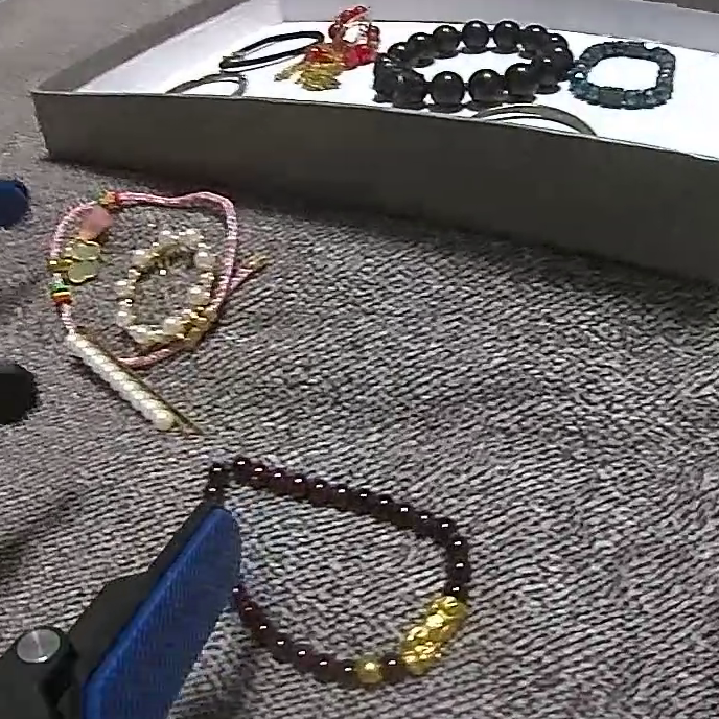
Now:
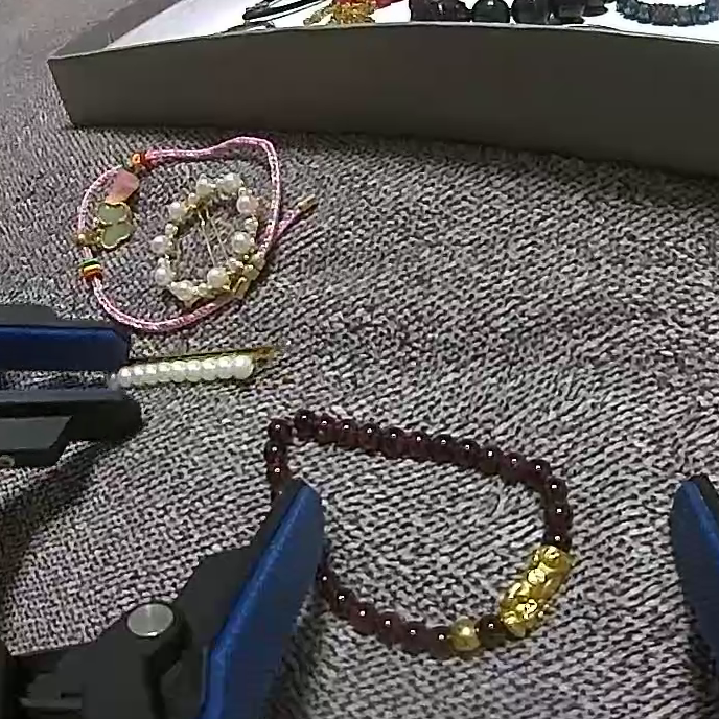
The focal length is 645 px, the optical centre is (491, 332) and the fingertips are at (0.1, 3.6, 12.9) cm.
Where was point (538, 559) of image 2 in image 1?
[436, 607]
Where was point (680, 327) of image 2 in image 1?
[587, 405]
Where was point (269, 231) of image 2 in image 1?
[222, 286]
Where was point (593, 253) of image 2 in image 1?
[512, 331]
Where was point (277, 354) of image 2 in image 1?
[221, 402]
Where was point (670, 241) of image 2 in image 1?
[585, 325]
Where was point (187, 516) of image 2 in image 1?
[131, 543]
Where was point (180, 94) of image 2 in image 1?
[151, 143]
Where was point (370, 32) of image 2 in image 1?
[328, 110]
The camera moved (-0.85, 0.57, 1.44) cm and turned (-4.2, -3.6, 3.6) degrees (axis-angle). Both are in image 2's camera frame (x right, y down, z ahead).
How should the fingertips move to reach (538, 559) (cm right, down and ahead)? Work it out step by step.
In image 1: (436, 607)
Lens distortion: large, but it has little effect on this depth
Without the rotation = (436, 607) rotated by (4.2, 3.6, -3.6) degrees = (493, 554)
Shift in x = 493 − 538 = -45 px
Pixels from centre = 493 − 491 = 2 px
Depth = (focal length × move right − pixels from centre × move ahead) ÷ shift = (645 × (-0.85) − 2 × 1.44) ÷ (-45) = (-548.25 − 2.88) ÷ (-45) = -551.13 ÷ (-45) = 12.2 cm
Right of the camera ≈ 0.9 cm
Down from the camera ≈ 4.5 cm
From the fingertips = (right, down, depth) − fingertips = (0.9, 4.5, 12.2) − (0.1, 3.6, 12.9) = (0.8, 0.9, -0.7) cm
Between the fingers? yes
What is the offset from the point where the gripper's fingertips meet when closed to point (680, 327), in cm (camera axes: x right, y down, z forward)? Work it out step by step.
In image 1: (587, 405)
Lens distortion: too large to triangulate
Estimated depth ≈ 14.1 cm
Right of the camera ≈ 4.3 cm
Down from the camera ≈ -0.1 cm
From the fingertips = (right, down, depth) − fingertips = (4.3, -0.1, 14.1) − (0.1, 3.6, 12.9) = (4.2, -3.7, 1.2) cm
Between the fingers? no
